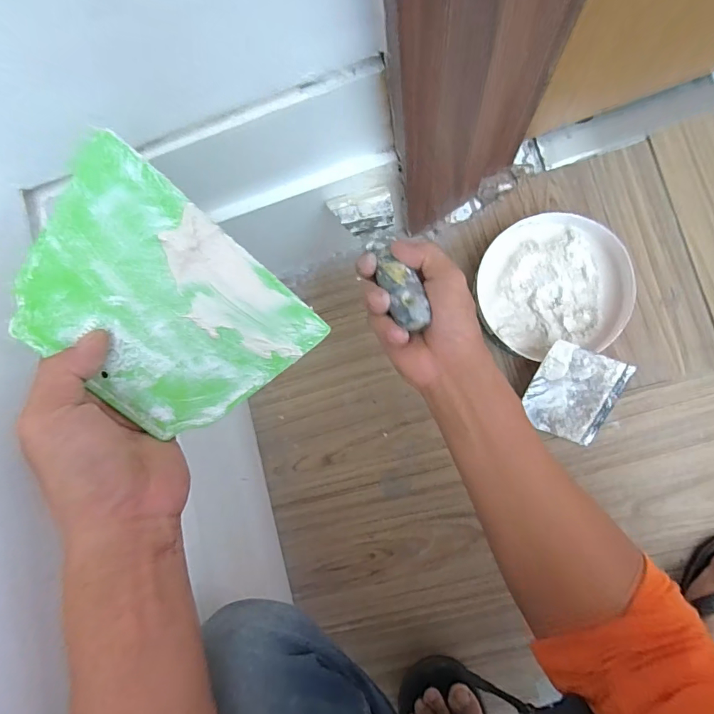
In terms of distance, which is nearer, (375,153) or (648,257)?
(375,153)

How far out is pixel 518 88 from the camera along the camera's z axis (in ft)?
1.269

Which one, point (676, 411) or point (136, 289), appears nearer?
point (136, 289)

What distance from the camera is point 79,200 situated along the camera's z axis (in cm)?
25.0

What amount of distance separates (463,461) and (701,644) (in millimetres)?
168

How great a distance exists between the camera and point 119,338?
10.46 inches

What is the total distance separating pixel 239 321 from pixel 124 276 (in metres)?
0.071

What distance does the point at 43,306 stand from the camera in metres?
0.253

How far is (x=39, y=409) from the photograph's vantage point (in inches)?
8.66

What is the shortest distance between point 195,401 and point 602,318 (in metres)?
0.472

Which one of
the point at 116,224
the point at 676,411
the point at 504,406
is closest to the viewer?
the point at 116,224

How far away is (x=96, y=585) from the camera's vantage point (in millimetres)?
215

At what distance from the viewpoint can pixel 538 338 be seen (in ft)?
1.764

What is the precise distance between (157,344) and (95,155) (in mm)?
112

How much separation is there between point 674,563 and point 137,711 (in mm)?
562

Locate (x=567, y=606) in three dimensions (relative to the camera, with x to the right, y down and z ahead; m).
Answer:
(0.135, 0.160, 0.279)

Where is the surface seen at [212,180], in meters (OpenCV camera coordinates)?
(-0.136, -0.167, 0.410)

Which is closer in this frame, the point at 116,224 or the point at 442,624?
the point at 116,224

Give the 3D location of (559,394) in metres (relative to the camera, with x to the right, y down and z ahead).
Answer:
(0.237, 0.044, 0.509)

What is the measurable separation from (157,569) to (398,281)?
9.59 inches

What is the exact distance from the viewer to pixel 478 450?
0.319 m

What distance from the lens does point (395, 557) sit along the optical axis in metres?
0.555

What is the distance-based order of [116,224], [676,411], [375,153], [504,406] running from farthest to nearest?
[676,411]
[375,153]
[504,406]
[116,224]
